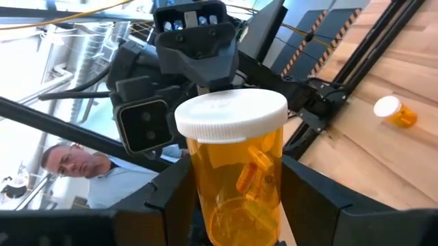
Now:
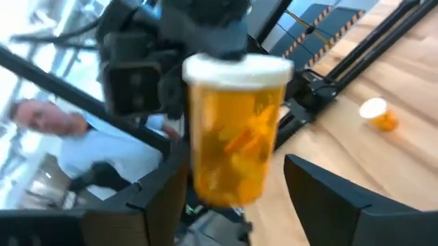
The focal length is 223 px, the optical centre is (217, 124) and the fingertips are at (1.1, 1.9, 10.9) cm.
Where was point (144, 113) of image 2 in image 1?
[156, 147]
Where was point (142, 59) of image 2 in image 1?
[149, 97]
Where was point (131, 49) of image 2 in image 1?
[139, 90]
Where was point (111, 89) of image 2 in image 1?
[124, 130]
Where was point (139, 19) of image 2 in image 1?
[143, 61]
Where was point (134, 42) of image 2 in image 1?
[140, 84]
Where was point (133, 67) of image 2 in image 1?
[142, 105]
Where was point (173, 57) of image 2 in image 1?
[175, 91]
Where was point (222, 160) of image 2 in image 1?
[232, 198]
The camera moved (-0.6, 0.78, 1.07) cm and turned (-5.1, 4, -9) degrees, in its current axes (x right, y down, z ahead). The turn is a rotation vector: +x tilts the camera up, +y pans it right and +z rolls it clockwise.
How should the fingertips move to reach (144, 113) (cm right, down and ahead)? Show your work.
Match in image 1: (156, 147)
Lens distortion: small
With the camera's turn undone = (156, 147) rotated by (5.1, -4, 9) degrees = (138, 116)
Parallax in x = 138 - 144 = -6 px, too small to triangulate
Estimated depth: about 18.7 cm
Right of the camera = (x - centre x) * depth / focal length = (144 - 217) * 18.7 / 223 = -6.1 cm
Down from the camera = (y - centre y) * depth / focal length = (113 - 124) * 18.7 / 223 = -0.9 cm
Offset = (right, down, depth) - fingertips = (-6.1, -0.9, 18.7) - (1.1, 1.9, 10.9) = (-7.2, -2.8, 7.8) cm
Is that point where the fingertips would close? no
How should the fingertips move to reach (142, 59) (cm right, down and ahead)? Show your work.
Match in image 1: (149, 97)
Lens distortion: small
With the camera's turn undone = (149, 97) rotated by (5.1, -4, 9) degrees = (137, 64)
Parallax in x = 137 - 142 = -5 px, too small to triangulate
Estimated depth: about 17.9 cm
Right of the camera = (x - centre x) * depth / focal length = (142 - 217) * 17.9 / 223 = -6.0 cm
Down from the camera = (y - centre y) * depth / focal length = (59 - 124) * 17.9 / 223 = -5.2 cm
Offset = (right, down, depth) - fingertips = (-6.0, -5.2, 17.9) - (1.1, 1.9, 10.9) = (-7.1, -7.1, 7.0) cm
Is that point where the fingertips would close? no
